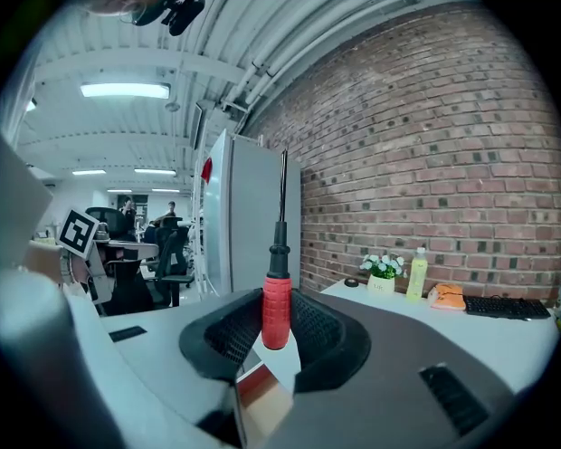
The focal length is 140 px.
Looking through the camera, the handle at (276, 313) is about 9.5 centimeters away.
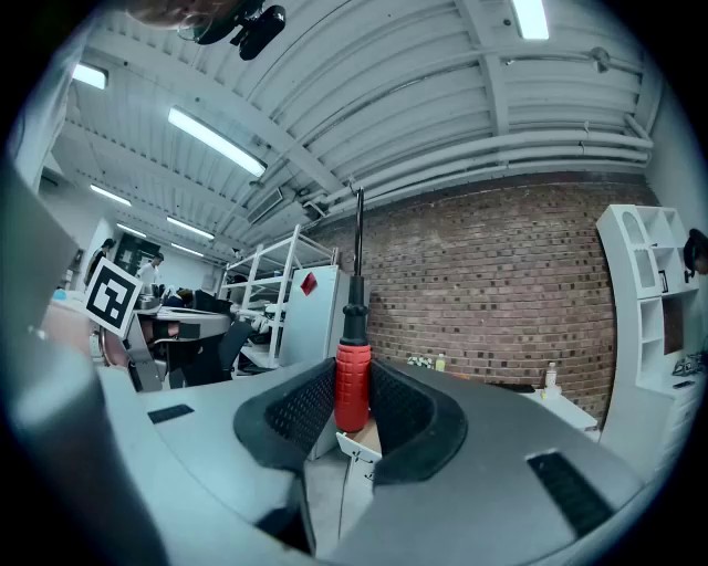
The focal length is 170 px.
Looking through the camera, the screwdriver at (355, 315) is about 10.3 centimeters away.
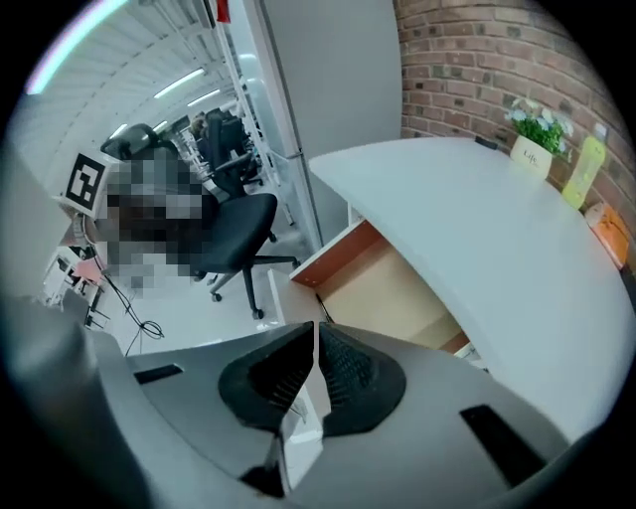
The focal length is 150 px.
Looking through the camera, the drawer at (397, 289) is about 29.1 centimeters away.
